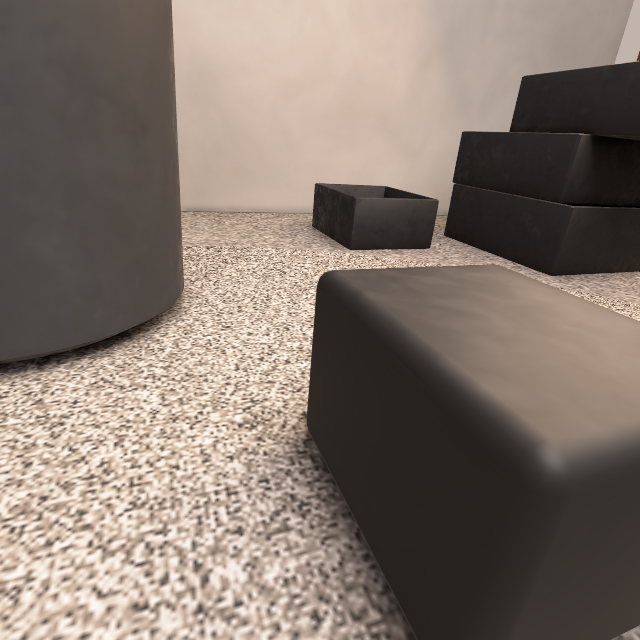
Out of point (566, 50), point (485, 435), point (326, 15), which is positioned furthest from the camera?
point (566, 50)

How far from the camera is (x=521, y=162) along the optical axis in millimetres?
1412

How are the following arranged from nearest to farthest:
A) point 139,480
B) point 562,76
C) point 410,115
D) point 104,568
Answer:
point 104,568 < point 139,480 < point 562,76 < point 410,115

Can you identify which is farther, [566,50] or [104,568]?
[566,50]

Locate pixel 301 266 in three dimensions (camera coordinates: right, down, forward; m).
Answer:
(-0.055, -0.158, 1.219)

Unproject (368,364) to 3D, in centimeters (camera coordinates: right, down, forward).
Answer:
(4.0, 3.7, 34.5)

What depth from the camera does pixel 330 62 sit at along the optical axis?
6.006 ft

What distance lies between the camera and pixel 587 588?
9.93 inches

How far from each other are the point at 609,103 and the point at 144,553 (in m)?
1.50

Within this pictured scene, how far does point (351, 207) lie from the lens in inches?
55.01

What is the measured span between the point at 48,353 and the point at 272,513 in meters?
0.45

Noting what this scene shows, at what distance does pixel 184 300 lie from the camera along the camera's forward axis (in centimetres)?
91.1

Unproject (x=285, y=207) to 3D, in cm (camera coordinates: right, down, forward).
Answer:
(-16.9, -55.0, 202.1)

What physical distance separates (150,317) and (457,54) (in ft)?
6.75

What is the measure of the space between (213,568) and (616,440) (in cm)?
32.4

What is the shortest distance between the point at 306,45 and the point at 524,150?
103.1cm

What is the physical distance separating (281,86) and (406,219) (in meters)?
0.88

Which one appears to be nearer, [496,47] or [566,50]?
[496,47]

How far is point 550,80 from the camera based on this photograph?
4.368ft

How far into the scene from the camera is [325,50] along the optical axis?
1.80 metres

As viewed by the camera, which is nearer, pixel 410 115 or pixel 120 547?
pixel 120 547

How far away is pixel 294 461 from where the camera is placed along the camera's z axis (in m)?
0.48

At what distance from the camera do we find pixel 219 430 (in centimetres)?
52.5
